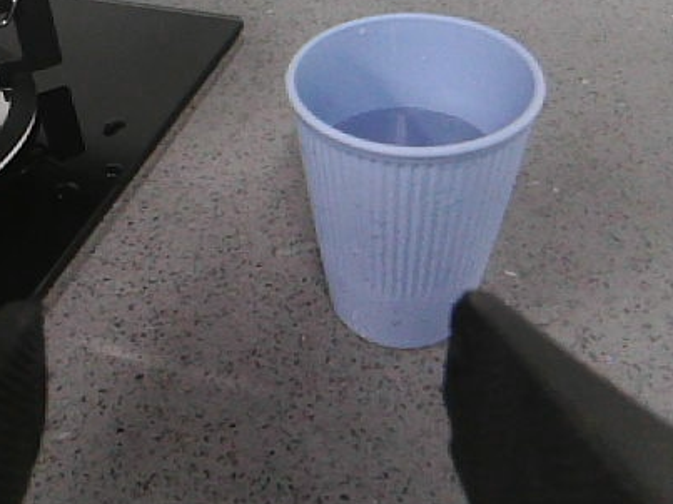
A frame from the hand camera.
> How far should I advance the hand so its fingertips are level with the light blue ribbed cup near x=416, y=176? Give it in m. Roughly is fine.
0.12 m
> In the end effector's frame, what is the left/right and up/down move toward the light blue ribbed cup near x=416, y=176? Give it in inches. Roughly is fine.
2 in right, 1 in down
